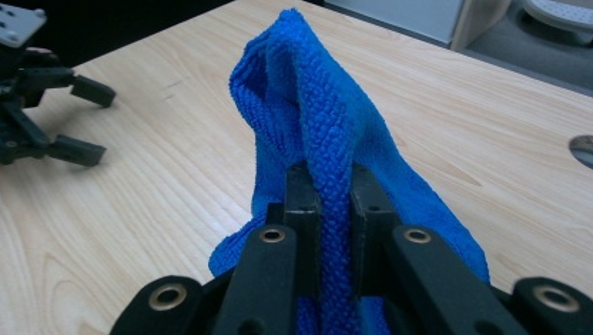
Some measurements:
Query: Tell me how far into the scene the spot at pixel <388, 250> sits, measured from the camera.
A: 7.2 centimeters
B: 19.8 centimeters
C: 14.1 centimeters
D: 10.1 centimeters
Result: A
Query: Where along the depth axis is the spot at pixel <133, 218>, counting from the camera?
A: 105.2 centimeters
B: 212.3 centimeters
C: 25.8 centimeters
D: 52.1 centimeters
Result: C
Query: Along the viewing direction, how far away is the spot at pixel <592, 123>?
A: 20.5 centimeters
B: 29.9 centimeters
Result: B
Query: dist the spot at pixel <34, 171> to the spot at pixel <79, 188>?
A: 1.4 centimeters
B: 12.5 centimeters
C: 6.1 centimeters
D: 2.9 centimeters
Result: C
Query: Quick one: the spot at pixel <414, 87> or the spot at pixel <79, 188>, which is farther out from the camera?
A: the spot at pixel <79, 188>
B: the spot at pixel <414, 87>
Result: B
Query: Work out how much farther the spot at pixel <34, 171> lies from the camera than the spot at pixel <492, 181> does.
A: 7.3 centimeters
B: 4.2 centimeters
Result: B
Query: What is the Euclidean distance between the spot at pixel <414, 87> and the spot at pixel <592, 123>?
A: 33.9 centimeters
B: 17.0 centimeters
Result: B
Query: Next, the distance between the spot at pixel <133, 218> and the spot at pixel <492, 181>.
A: 16.9 centimeters
B: 30.4 centimeters
Result: B
